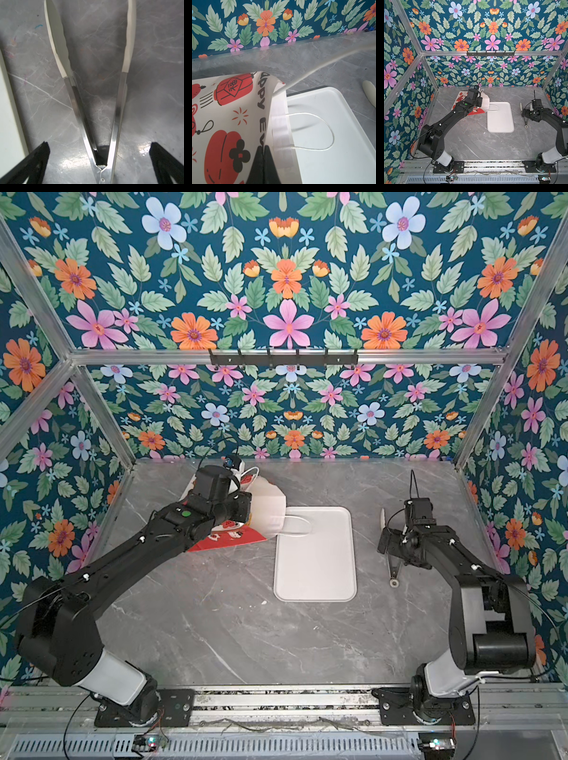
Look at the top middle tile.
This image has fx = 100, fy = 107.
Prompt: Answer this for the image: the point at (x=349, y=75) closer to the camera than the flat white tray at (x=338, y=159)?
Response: No.

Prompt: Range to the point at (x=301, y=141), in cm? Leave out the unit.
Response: 29.1

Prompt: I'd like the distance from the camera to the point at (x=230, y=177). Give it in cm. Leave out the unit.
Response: 10.3

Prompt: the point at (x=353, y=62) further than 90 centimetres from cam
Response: No.

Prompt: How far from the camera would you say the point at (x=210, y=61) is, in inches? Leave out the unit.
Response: 13.1

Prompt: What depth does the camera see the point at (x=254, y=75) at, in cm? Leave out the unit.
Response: 16.2

